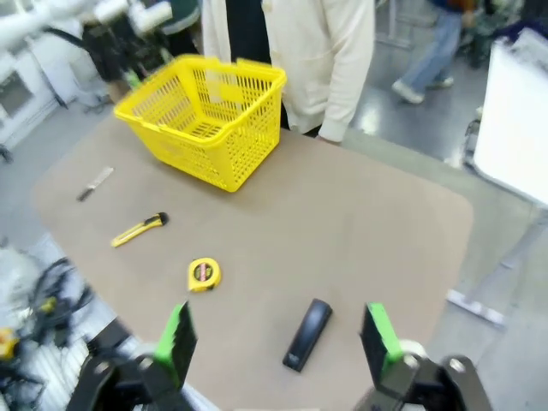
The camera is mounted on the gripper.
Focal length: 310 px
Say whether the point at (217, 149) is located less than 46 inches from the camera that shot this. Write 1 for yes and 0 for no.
1

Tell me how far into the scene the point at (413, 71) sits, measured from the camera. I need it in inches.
It's 82 inches away.

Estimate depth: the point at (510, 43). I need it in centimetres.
Maybe 100 centimetres.

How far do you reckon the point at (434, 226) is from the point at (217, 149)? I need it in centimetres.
Estimated: 44 centimetres.

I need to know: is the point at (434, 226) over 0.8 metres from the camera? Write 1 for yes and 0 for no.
0

